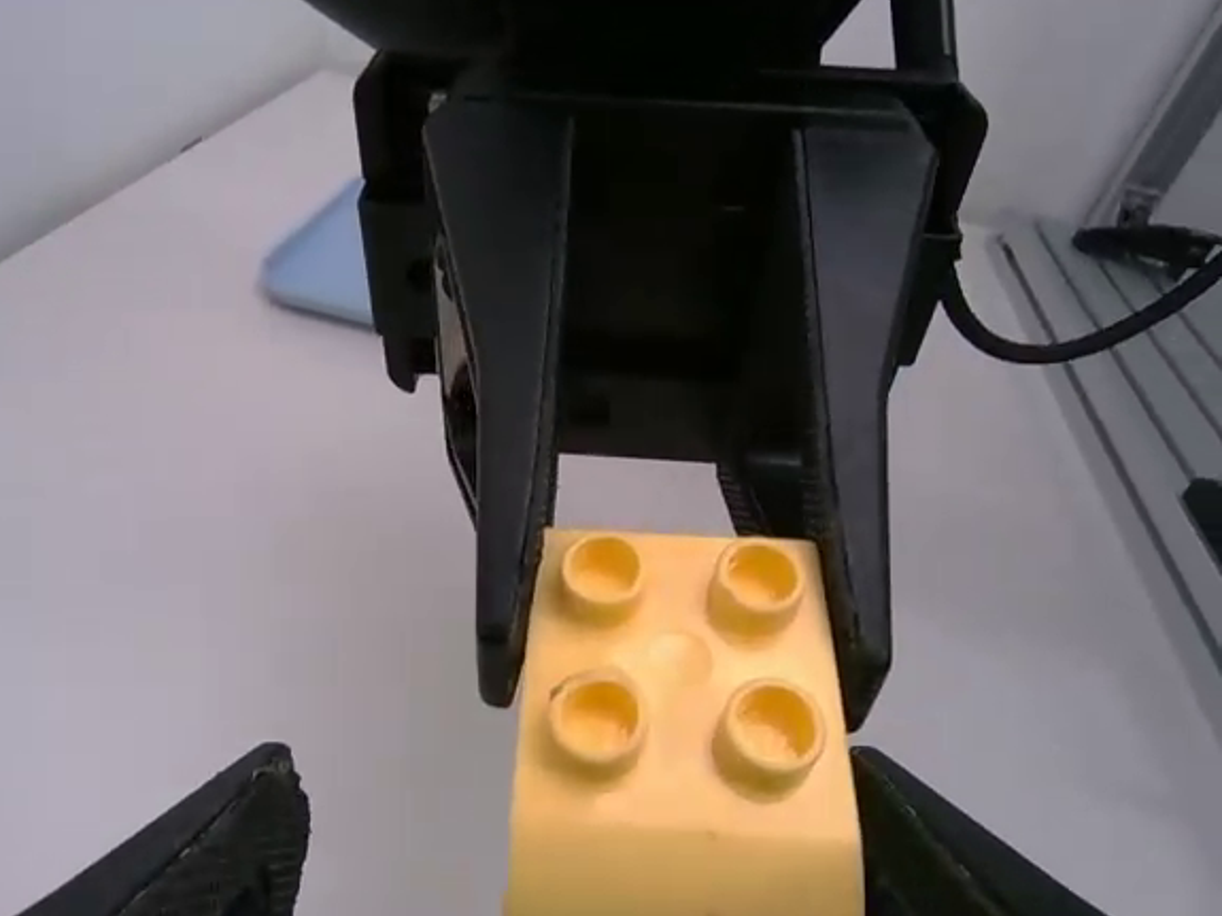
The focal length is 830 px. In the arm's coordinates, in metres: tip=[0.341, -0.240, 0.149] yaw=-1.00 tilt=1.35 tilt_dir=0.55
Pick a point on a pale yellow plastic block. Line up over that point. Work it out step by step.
Pale yellow plastic block: at (681, 804)
Where the gripper would land: (564, 791)
Error right in the image ≈ 0.009 m
Error up in the image ≈ -0.013 m
Image right, in the arm's axes = (cos(yaw), sin(yaw)) = (cos(-1.00), sin(-1.00)) = (0.540, -0.841)
Image up, in the arm's axes = (-sin(yaw), cos(yaw)) = (0.841, 0.540)
Move = error right * image right + error up * image up = 0.009 * (0.540, -0.841) + (-0.013) * (0.841, 0.540) = (-0.006, -0.015) m
Goal = tip + move = (0.341, -0.240) + (-0.006, -0.015) = (0.335, -0.255) m
Length of the move = sqrt((-0.006)^2 + (-0.015)^2) = 0.016 m
Lined up before the move (within 0.02 m)? 0.016 < 0.02, so yes
